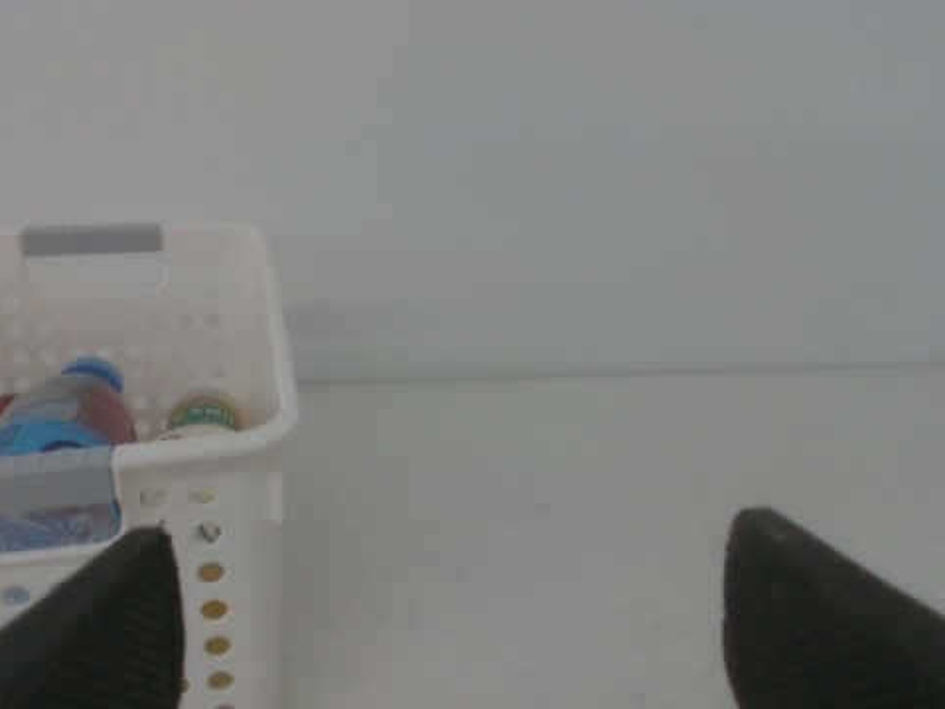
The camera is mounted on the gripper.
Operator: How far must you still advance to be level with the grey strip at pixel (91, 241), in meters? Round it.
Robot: Around 0.38 meters to go.
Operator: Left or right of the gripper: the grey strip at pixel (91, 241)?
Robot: Easy: left.
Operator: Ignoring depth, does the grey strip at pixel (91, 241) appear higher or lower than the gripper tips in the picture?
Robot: In the picture, the grey strip at pixel (91, 241) appears higher than the gripper tips.
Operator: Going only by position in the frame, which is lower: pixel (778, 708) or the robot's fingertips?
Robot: In the frame, pixel (778, 708) appears lower than the robot's fingertips.
